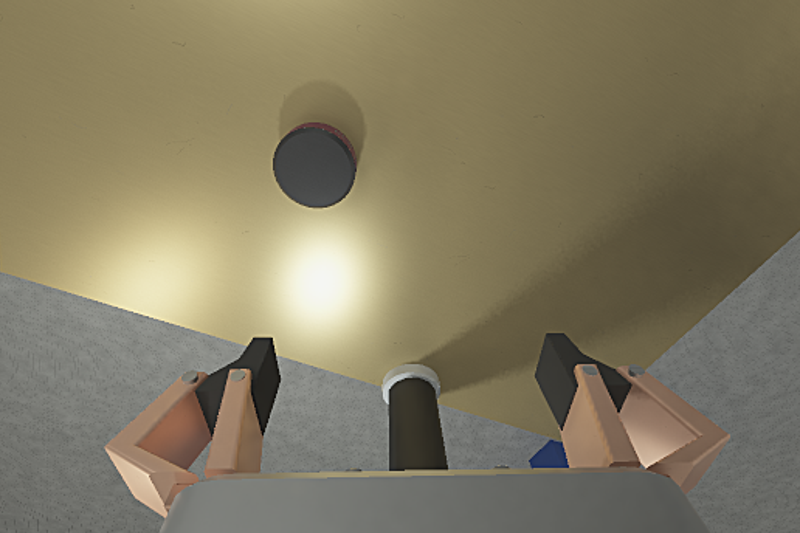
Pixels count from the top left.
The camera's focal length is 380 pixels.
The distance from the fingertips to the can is 287 mm.
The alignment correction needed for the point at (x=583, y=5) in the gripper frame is 178 mm to the right and 135 mm up.
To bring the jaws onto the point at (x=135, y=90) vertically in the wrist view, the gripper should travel 63 mm up.
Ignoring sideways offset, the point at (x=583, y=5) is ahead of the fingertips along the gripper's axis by 310 mm.
